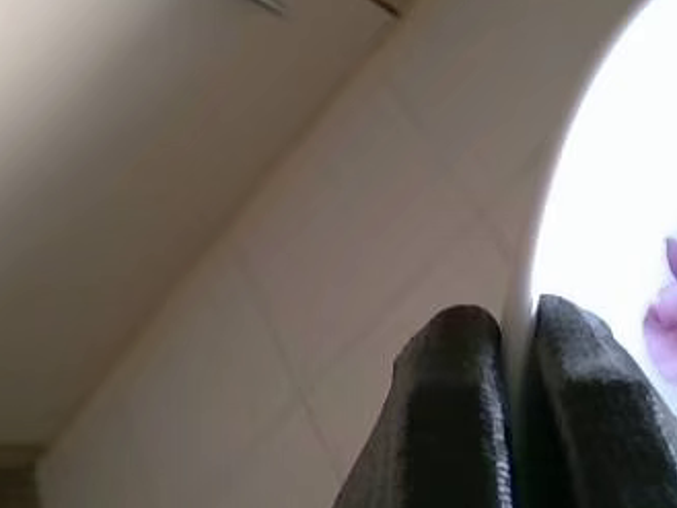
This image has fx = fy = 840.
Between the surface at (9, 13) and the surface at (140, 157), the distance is 19.7 cm.
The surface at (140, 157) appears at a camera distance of 86.5 cm.
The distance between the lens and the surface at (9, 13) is 70.8 cm.
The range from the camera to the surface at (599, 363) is 7.3 cm.
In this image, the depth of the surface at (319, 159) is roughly 88.8 cm.
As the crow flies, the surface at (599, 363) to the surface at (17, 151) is 82.5 cm.
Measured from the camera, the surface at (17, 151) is 82.4 cm away.
